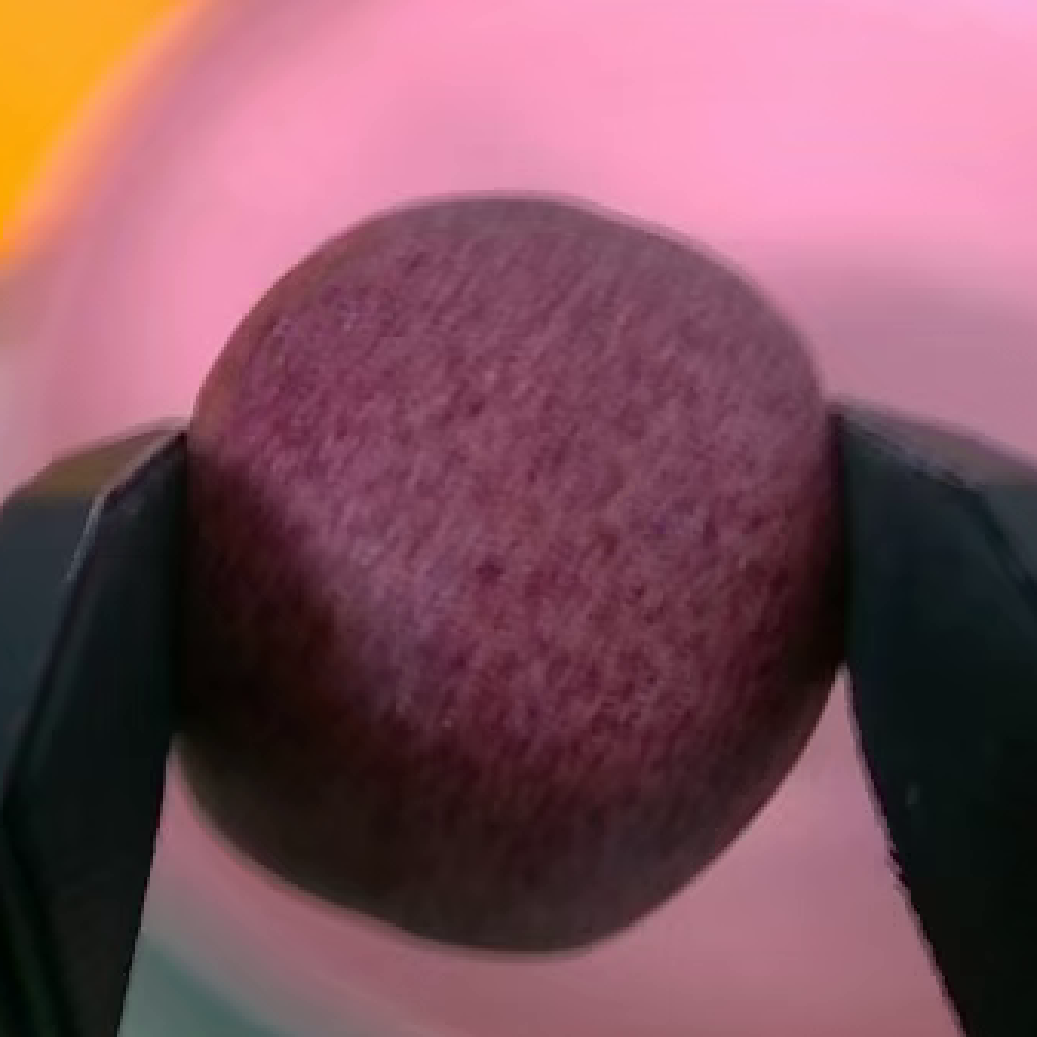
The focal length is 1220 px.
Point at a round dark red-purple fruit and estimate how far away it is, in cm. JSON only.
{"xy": [507, 569], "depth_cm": 8.2}
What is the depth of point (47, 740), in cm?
6.4
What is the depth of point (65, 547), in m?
0.07
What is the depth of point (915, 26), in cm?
19.5
